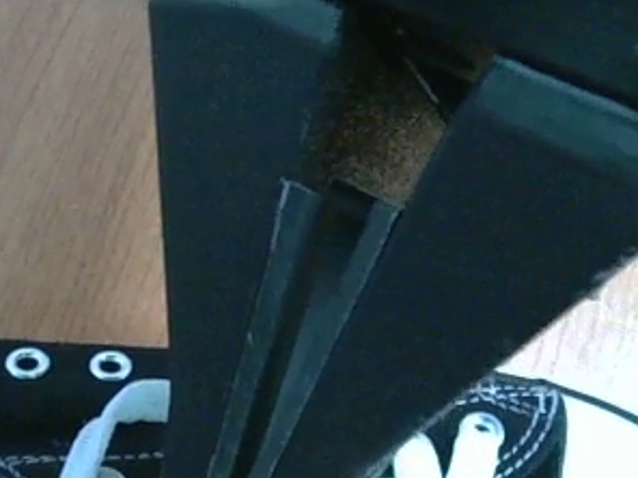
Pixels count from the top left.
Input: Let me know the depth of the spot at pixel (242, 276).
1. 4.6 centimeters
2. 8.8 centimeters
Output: 2.
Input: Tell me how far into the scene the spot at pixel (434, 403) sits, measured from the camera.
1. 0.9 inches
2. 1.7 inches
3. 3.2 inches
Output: 3.
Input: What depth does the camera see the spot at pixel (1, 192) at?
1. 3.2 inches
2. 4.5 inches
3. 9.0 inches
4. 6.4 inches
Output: 3.
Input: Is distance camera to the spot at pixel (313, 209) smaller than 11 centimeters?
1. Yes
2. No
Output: 1.
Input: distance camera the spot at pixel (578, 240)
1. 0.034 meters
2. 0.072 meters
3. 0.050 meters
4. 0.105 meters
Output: 2.
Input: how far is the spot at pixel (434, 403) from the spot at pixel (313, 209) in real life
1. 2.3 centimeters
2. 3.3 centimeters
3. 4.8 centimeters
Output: 1.
